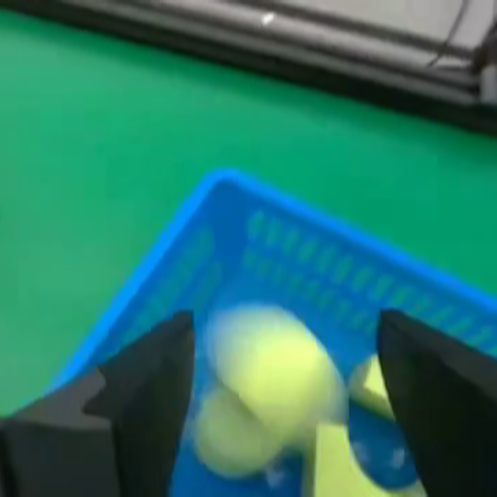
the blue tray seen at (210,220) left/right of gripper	left
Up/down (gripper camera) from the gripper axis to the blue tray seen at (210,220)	up
